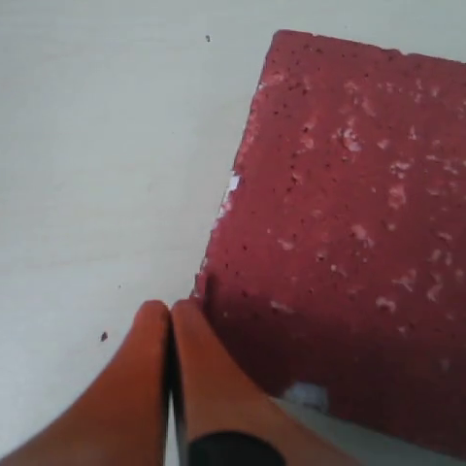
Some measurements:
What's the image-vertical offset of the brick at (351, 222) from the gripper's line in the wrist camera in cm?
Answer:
up by 2.2 centimeters
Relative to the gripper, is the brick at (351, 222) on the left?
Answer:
no
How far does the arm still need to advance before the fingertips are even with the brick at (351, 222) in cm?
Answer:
approx. 2.2 centimeters
